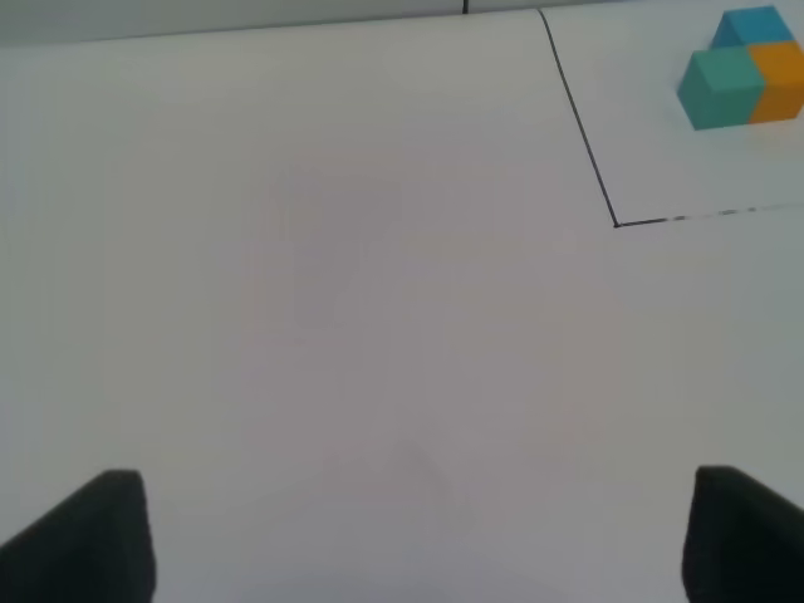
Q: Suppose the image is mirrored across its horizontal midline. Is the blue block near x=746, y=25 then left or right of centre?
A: right
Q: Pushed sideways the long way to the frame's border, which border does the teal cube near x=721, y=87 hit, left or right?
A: left
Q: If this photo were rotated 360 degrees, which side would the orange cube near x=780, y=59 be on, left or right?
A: right
